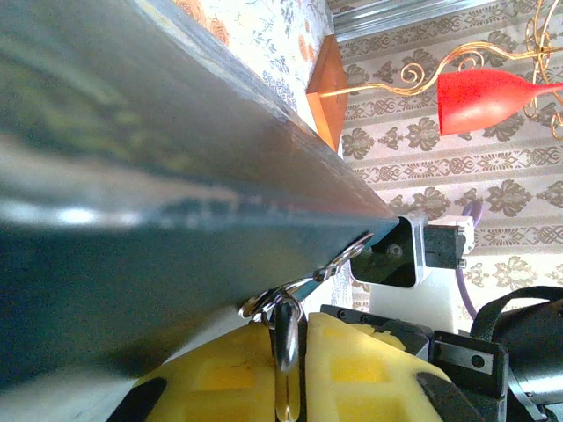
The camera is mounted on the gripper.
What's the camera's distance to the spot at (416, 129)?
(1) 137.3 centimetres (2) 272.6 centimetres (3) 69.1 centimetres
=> (3)
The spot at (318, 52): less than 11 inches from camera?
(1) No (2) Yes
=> (1)
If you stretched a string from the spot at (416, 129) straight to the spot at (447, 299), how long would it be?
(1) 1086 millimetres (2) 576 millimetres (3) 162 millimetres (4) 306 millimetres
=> (2)
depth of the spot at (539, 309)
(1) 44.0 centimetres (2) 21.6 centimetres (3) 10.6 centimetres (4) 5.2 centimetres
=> (2)
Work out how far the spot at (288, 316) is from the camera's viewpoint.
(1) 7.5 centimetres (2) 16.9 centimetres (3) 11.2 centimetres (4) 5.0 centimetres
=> (1)
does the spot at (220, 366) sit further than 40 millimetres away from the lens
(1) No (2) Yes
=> (2)
